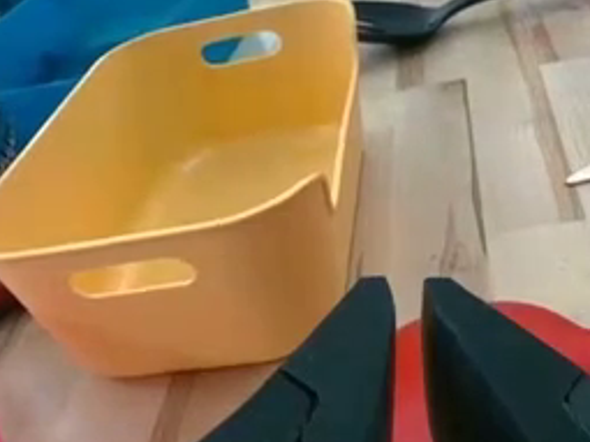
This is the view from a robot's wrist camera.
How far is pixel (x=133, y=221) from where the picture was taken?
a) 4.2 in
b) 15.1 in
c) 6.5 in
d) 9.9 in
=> b) 15.1 in
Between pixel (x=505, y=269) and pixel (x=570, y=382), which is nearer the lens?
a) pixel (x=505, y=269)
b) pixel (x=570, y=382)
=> b) pixel (x=570, y=382)
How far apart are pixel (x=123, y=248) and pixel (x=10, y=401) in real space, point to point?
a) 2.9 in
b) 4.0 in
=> b) 4.0 in
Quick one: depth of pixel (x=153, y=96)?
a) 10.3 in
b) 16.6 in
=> b) 16.6 in
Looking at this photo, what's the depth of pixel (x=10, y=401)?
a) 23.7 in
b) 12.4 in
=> b) 12.4 in
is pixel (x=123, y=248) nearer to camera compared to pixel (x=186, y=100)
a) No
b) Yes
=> b) Yes
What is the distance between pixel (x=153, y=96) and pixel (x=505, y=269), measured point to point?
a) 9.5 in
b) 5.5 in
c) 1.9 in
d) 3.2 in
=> a) 9.5 in
